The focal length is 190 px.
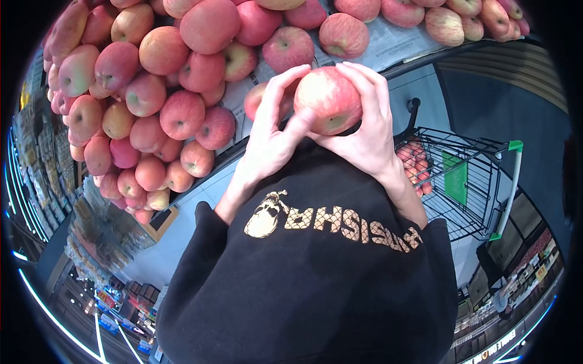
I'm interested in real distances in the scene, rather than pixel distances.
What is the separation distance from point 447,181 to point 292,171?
0.882 m

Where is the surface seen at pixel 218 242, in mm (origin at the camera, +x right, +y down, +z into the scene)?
(-101, 83, 231)

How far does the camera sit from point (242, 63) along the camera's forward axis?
239 millimetres

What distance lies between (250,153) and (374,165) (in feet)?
0.490

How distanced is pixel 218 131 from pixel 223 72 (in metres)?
0.104

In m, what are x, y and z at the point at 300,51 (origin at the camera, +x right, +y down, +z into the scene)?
(0.010, -0.181, 0.214)

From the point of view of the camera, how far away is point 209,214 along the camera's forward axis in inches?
10.85

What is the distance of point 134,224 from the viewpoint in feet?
4.251

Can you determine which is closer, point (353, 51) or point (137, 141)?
point (353, 51)

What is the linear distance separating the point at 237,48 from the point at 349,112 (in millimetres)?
204

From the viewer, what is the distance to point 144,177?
291 mm

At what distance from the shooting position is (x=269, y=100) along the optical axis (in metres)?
0.182

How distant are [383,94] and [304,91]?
0.083 m

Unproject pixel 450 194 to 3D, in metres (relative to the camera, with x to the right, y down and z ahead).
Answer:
(0.805, 0.063, 0.698)

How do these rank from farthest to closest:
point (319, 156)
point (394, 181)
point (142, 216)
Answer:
point (142, 216) > point (319, 156) > point (394, 181)

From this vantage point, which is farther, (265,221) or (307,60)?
(307,60)

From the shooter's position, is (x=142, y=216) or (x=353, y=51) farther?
(x=142, y=216)

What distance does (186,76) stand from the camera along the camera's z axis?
0.666 ft

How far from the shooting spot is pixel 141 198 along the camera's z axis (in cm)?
37.4

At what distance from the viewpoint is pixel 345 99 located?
0.160 m

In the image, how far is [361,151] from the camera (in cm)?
20.5

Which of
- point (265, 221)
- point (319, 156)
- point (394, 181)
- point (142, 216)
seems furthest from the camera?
point (142, 216)

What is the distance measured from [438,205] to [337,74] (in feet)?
3.390
